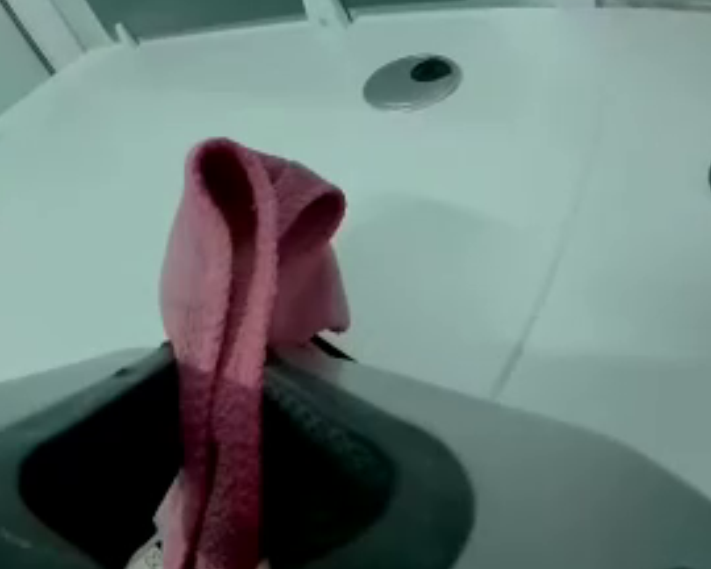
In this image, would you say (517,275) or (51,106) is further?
(51,106)

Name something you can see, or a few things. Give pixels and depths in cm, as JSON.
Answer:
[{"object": "cloth", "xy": [248, 291], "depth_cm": 9.9}]

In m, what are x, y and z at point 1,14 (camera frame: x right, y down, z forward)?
(-1.619, -1.200, 1.059)

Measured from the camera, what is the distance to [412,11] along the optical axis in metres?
0.32

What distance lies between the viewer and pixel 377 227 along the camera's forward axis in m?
0.20

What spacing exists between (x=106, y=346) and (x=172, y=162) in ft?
0.54

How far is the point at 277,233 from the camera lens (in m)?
0.11

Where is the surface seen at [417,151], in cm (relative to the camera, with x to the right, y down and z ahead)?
(3.7, -7.1, 22.1)

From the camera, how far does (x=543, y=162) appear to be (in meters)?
0.19

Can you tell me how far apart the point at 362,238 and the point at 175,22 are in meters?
0.54

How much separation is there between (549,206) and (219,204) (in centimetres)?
14.5

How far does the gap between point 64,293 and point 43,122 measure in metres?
0.50

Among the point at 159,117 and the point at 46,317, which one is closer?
the point at 46,317

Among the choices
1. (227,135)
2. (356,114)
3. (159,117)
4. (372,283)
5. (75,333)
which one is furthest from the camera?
(159,117)

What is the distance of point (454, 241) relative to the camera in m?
0.18

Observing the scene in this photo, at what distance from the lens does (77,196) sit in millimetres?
299

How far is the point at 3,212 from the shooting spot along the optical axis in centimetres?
33.0

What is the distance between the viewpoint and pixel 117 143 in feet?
1.12
